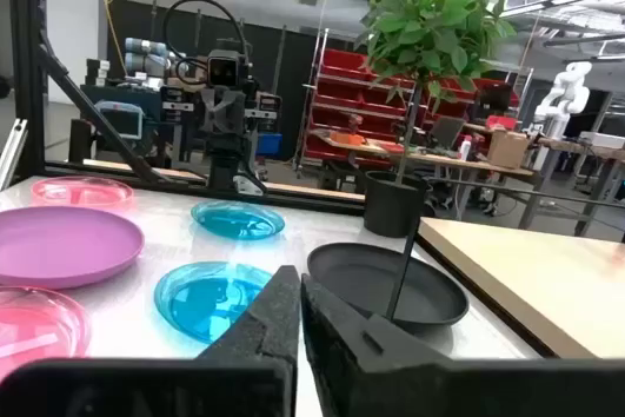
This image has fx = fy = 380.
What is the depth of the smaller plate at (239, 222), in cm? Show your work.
Physical size ≈ 15.1 cm
Edge pixels: (192, 213), (283, 228)
Size in pixels = √((283 − 192)² + (228 − 213)²) = 92 px
Depth = focal length × physical size ÷ size in pixels = 380 × 15.1 ÷ 92 = 62.4 cm
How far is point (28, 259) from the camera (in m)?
0.425
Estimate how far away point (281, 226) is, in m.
0.631
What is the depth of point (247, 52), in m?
0.624
